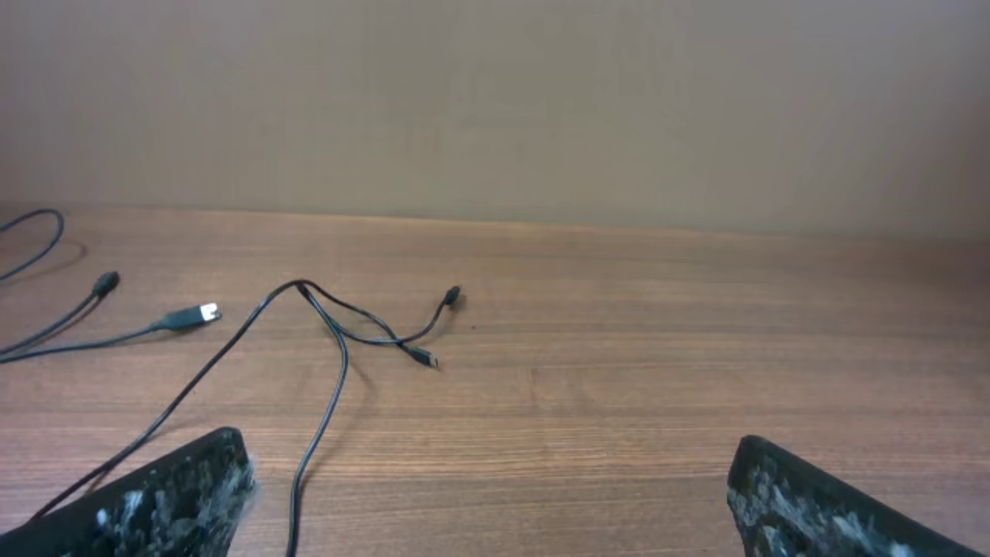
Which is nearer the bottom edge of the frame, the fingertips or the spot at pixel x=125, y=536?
the spot at pixel x=125, y=536
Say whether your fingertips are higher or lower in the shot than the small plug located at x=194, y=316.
lower
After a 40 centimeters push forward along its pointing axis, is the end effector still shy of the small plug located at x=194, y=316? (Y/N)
N
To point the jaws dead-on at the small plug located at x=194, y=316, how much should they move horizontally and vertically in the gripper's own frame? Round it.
left 24 centimeters, then down 13 centimeters
